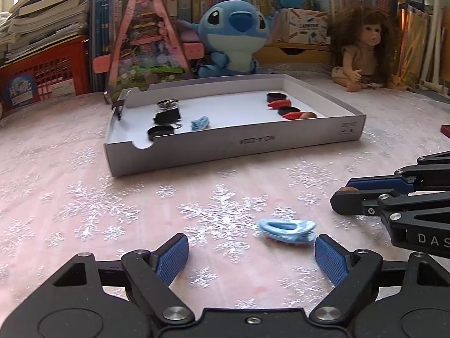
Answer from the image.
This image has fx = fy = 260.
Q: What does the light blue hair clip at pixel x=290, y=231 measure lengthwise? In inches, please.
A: Best guess, 1.4 inches.
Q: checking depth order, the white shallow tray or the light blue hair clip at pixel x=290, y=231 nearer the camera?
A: The light blue hair clip is nearer the lens.
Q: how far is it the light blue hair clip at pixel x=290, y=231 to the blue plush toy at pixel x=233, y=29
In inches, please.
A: Looks like 16.9 inches.
